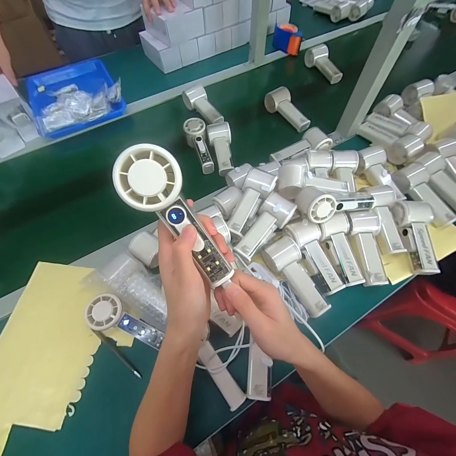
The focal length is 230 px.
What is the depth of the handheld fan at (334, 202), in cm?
46.7
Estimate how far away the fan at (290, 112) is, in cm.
66.5
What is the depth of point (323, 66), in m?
0.750
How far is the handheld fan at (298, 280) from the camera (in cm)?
44.3
